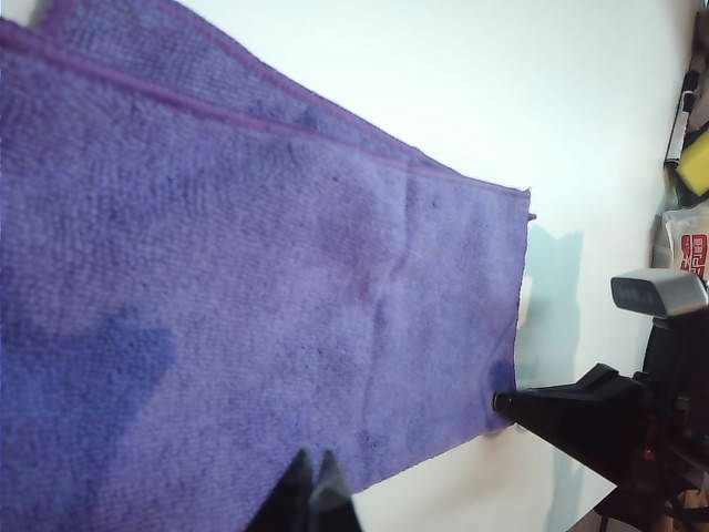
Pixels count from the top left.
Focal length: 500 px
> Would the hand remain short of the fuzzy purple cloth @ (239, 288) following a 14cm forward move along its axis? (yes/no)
No.
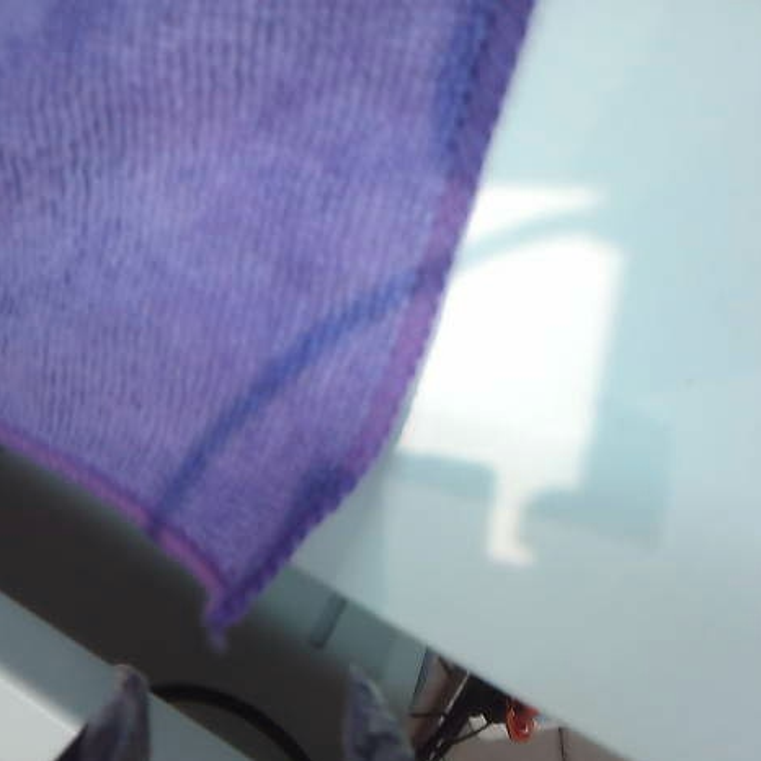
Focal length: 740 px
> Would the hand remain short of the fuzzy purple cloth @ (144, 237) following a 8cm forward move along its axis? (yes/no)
No.
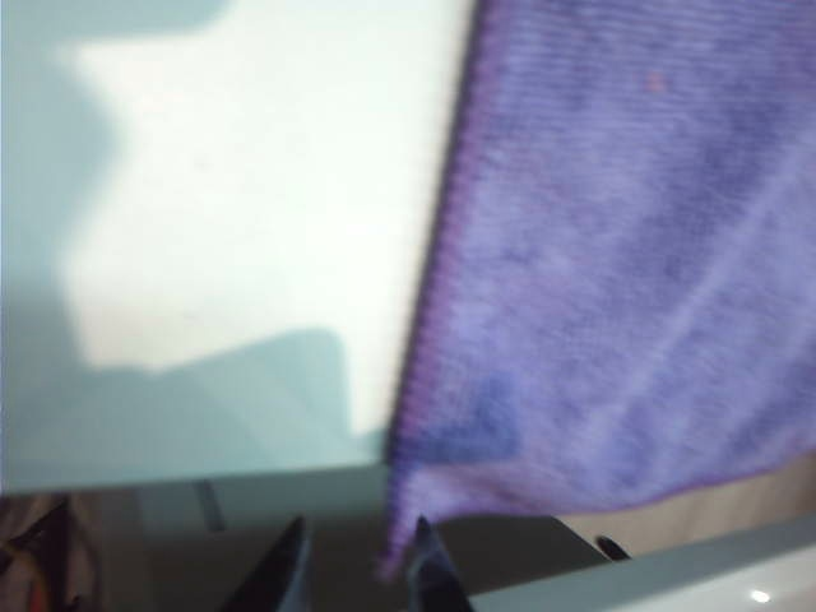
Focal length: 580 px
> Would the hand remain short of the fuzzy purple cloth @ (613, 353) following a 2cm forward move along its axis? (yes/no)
Yes.
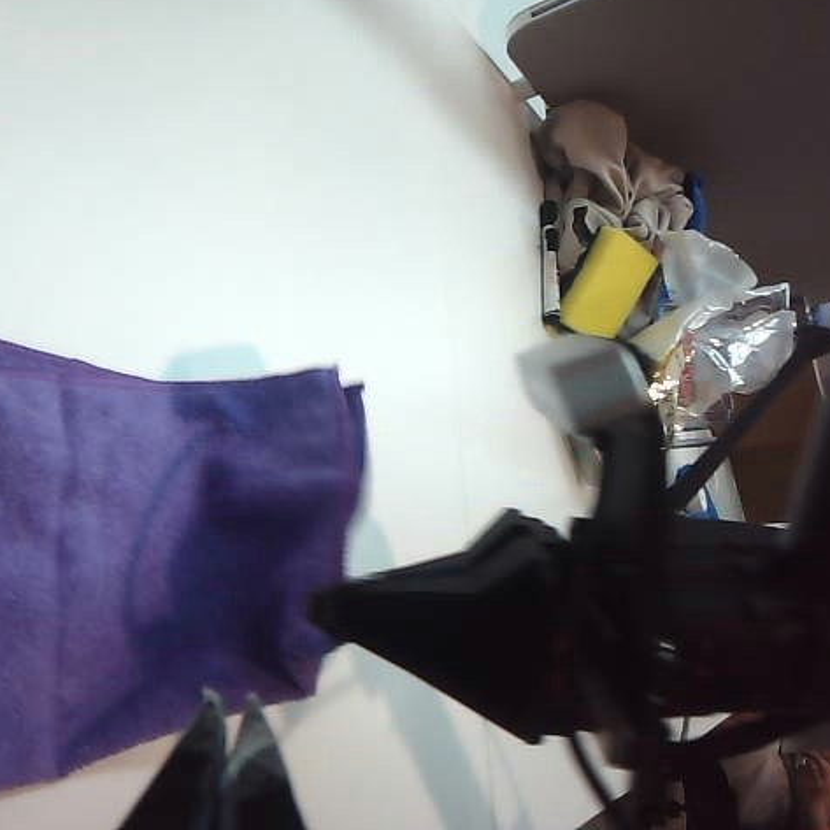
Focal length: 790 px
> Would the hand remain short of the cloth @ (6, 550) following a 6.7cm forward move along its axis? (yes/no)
Yes.
